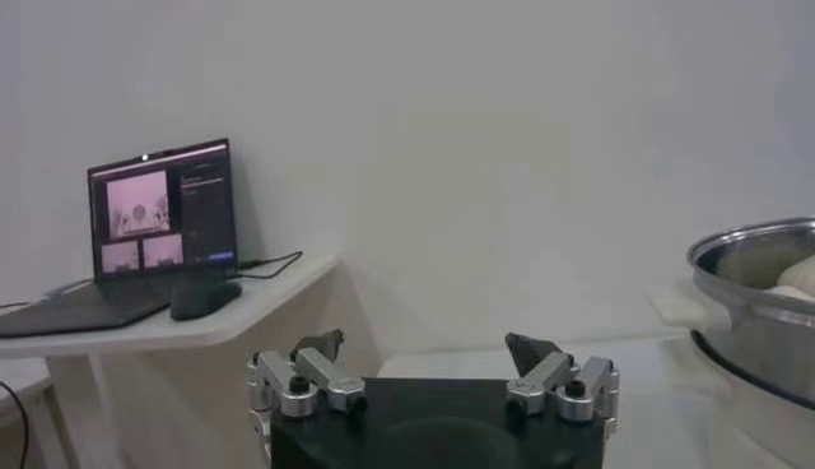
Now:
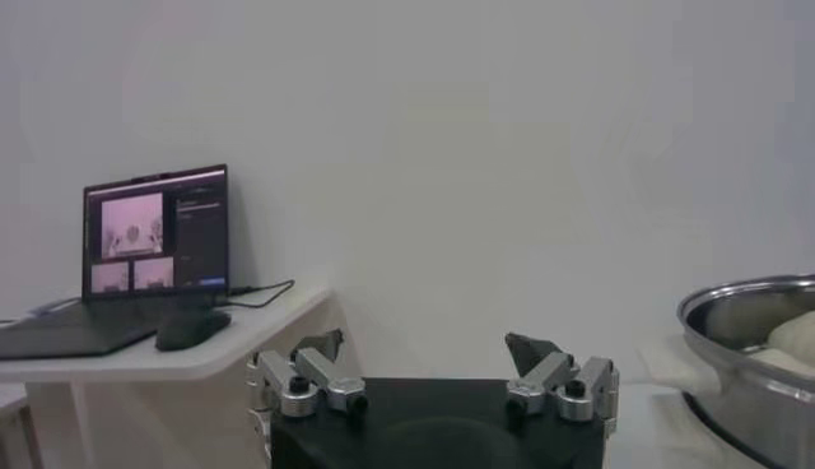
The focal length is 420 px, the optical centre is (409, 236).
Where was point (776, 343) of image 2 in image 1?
[786, 282]
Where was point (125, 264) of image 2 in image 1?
[134, 243]
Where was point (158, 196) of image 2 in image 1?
[162, 174]
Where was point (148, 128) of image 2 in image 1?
[146, 105]
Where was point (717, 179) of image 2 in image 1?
[725, 128]
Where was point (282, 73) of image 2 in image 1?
[278, 41]
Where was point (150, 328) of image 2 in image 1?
[164, 301]
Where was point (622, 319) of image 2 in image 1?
[629, 275]
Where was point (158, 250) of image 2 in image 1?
[165, 227]
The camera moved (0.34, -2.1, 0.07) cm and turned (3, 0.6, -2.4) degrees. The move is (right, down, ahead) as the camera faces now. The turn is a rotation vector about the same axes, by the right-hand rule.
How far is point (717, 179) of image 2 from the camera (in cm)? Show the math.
In image 1: (725, 128)
Lens distortion: small
With the camera's turn undone = (725, 128) rotated by (-3, -0.6, 2.4) degrees = (718, 165)
Shift in y = 165 - 179 = -14 px
Pixels from centre = 165 - 236 = -71 px
Depth = (focal length * move down - pixels from centre * move ahead) / shift = (420 * (-2.1) - (-71) * 0.07) / (-14) = (-882 - (-4.97)) / (-14) = -877.03 / (-14) = 62.6 cm
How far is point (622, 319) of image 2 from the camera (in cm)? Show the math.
In image 1: (629, 275)
Lens distortion: small
With the camera's turn undone = (629, 275) rotated by (-3, -0.6, 2.4) degrees = (623, 306)
Shift in y = 306 - 319 = -13 px
Pixels from centre = 306 - 236 = 70 px
Depth = (focal length * move down - pixels from centre * move ahead) / shift = (420 * (-2.1) - 70 * 0.07) / (-13) = (-882 - 4.9) / (-13) = -886.9 / (-13) = 68.2 cm
